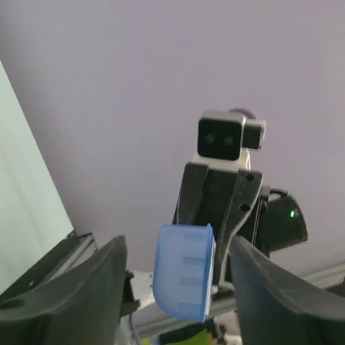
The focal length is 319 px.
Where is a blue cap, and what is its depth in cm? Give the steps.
Pixel: (185, 273)
Edge pixels: (179, 318), (187, 226)
Span in the image = sqrt((187 - 179)**2 + (318 - 226)**2) = 92 px
Physical span ~ 3.7 cm
Depth = focal length * physical span / span in the image = 319 * 3.7 / 92 = 12.8 cm
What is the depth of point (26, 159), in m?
0.65
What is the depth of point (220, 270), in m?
0.19
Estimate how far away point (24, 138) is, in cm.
66.9
